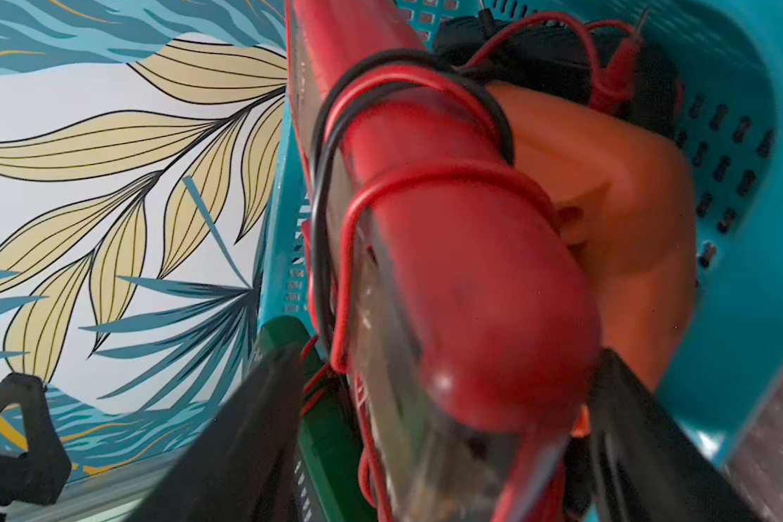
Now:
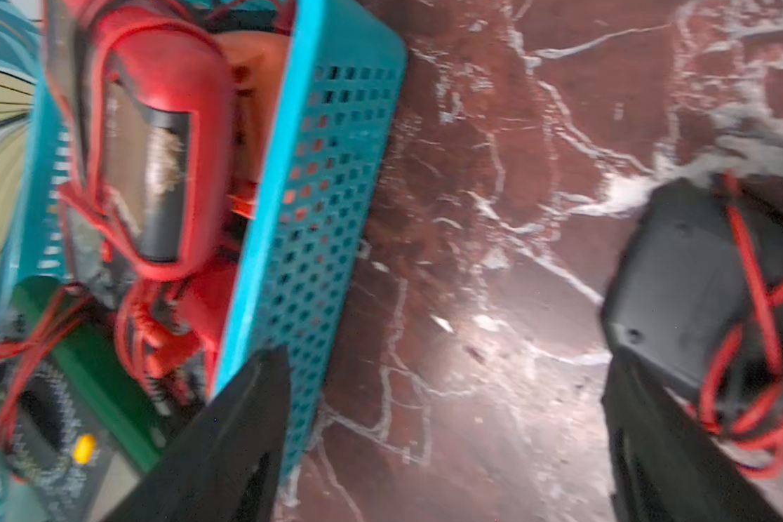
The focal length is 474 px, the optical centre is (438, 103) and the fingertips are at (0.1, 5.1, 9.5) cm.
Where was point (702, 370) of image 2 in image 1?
out of view
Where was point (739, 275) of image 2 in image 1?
out of view
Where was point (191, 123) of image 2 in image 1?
[514, 449]
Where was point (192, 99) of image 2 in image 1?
[516, 402]
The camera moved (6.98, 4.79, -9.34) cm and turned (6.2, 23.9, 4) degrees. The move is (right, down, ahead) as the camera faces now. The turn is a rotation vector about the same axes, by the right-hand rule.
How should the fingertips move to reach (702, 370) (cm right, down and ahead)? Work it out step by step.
Same point in image 1: out of view, so can't triangulate
Depth ≈ 15.7 cm
Right of the camera ≈ 8.8 cm
Down from the camera ≈ 8.3 cm
Offset = (right, down, depth) - fingertips = (8.8, 8.3, 15.7) - (0.1, 5.1, 9.5) = (8.7, 3.2, 6.2) cm
Would closing now pinch that exact spot? no
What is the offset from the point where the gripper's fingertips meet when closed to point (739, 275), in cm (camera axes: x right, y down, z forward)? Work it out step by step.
Same point in image 1: out of view, so can't triangulate
Depth ≈ 15.3 cm
Right of the camera ≈ 9.7 cm
Down from the camera ≈ 5.2 cm
Offset = (right, down, depth) - fingertips = (9.7, 5.2, 15.3) - (0.1, 5.1, 9.5) = (9.6, 0.1, 5.8) cm
Would closing now pinch that exact spot? no
